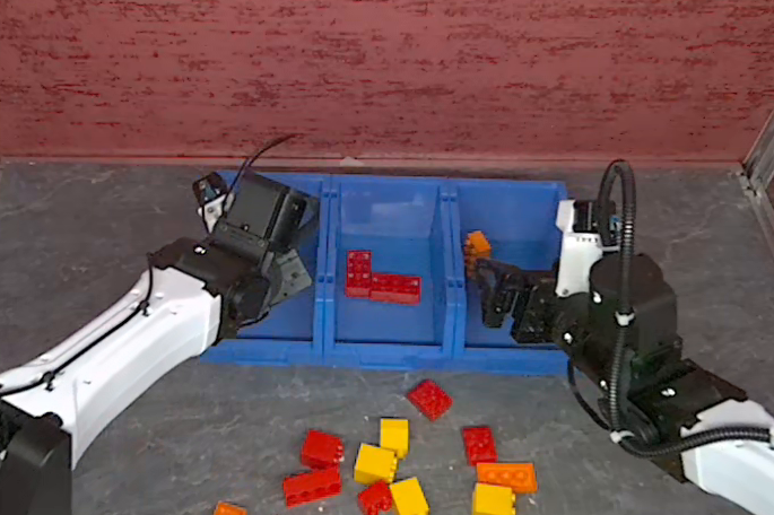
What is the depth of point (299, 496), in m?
0.900
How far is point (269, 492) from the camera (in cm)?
91.6
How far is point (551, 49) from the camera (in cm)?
110.3
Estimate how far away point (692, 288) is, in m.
1.100
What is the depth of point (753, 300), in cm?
109.3
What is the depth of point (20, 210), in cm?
119.1
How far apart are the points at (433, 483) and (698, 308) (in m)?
0.441
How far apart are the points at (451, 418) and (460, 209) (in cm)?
25.9
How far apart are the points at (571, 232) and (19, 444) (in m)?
0.511
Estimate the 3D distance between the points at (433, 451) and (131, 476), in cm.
34.9
